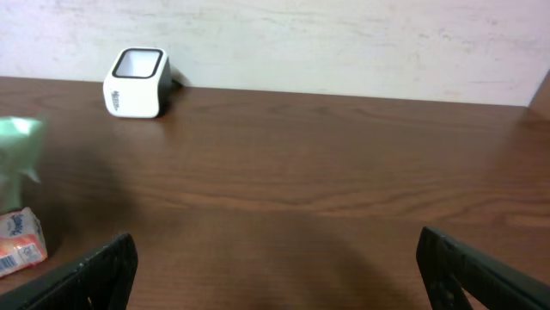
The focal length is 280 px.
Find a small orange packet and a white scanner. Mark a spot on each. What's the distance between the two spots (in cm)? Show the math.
Small orange packet: at (18, 241), depth ≈ 23.5 cm
White scanner: at (137, 83), depth ≈ 43.6 cm
Offset in the image plane ≈ 18.5 cm
Depth offset = 43.6 - 23.5 = 20.1 cm
Distance = √(offset in the image plane² + depth offset²) = √(18.5² + 20.1²) = 27.3 cm
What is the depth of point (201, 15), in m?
0.507
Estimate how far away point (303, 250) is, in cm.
27.2
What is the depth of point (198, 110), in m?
0.500
